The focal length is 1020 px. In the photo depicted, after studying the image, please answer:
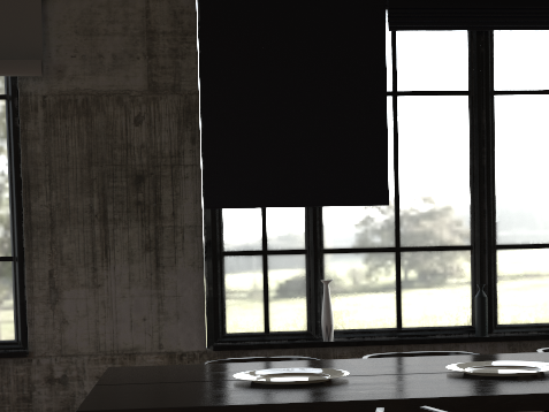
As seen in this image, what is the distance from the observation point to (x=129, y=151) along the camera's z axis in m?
6.63

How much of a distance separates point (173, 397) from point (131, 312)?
257cm

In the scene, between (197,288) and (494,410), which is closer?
(494,410)

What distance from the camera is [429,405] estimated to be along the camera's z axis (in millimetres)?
3864

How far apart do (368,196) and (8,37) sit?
2.50m

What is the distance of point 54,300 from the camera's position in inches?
257

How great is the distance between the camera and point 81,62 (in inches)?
261

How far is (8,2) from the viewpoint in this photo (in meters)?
6.58

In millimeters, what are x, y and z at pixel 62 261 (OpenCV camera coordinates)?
(-1358, 360, 6558)

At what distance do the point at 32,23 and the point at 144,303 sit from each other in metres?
1.89

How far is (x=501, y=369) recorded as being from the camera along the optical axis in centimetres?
473

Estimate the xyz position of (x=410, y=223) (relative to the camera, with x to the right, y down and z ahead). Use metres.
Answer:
(0.91, 0.12, 6.87)

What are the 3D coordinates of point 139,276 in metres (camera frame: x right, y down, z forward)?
(-0.87, 0.46, 6.60)

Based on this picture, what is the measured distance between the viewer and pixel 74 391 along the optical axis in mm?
6516

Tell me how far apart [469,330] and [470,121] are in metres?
1.41

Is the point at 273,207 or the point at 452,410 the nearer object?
the point at 452,410

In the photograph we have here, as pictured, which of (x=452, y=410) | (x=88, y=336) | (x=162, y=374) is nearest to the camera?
(x=452, y=410)

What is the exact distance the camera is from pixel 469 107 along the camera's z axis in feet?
22.8

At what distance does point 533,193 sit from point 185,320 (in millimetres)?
2502

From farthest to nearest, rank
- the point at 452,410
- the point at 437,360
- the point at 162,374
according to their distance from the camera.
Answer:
the point at 437,360, the point at 162,374, the point at 452,410

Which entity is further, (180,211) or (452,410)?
(180,211)

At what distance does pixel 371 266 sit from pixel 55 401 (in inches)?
88.7

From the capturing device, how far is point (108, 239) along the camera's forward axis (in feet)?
21.6
